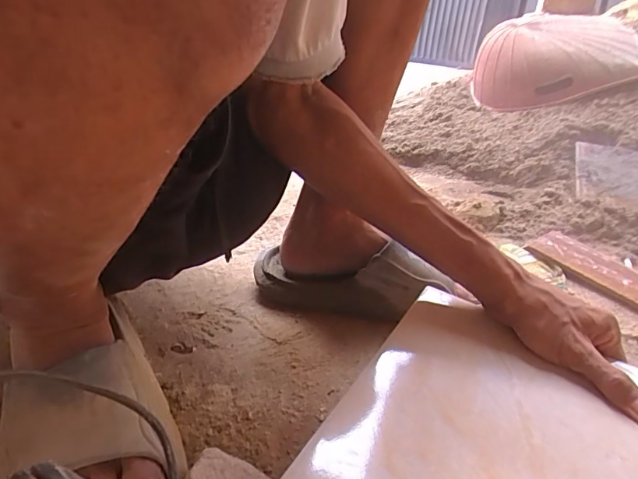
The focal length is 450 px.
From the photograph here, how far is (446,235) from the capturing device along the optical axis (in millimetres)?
401

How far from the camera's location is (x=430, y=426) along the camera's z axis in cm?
31.1

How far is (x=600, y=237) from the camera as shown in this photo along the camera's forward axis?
2.433 ft

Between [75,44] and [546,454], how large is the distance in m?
0.35

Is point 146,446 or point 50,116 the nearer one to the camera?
point 50,116

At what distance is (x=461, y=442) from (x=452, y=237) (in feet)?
0.56

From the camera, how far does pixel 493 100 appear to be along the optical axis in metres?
1.11

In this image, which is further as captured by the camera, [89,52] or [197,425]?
[197,425]

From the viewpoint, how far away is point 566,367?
1.162ft

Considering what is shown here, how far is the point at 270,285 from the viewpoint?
56.7 cm

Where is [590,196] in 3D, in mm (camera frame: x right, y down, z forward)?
(488, -77, 787)

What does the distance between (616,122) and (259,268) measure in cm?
84.6

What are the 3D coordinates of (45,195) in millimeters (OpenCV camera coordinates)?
(-109, -17, 187)

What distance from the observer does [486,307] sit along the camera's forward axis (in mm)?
407

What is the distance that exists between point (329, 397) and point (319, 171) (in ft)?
0.72

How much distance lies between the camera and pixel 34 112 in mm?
155

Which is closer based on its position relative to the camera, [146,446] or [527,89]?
[146,446]

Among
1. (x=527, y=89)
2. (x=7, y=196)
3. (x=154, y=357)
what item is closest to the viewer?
(x=7, y=196)

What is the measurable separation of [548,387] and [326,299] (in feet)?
0.88

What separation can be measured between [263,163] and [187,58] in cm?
34.6

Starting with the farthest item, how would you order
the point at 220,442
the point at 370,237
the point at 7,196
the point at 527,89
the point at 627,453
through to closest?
1. the point at 527,89
2. the point at 370,237
3. the point at 220,442
4. the point at 627,453
5. the point at 7,196

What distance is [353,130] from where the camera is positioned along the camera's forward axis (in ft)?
1.36

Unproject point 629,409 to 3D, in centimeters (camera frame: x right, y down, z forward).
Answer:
(23.4, 12.8, 32.5)
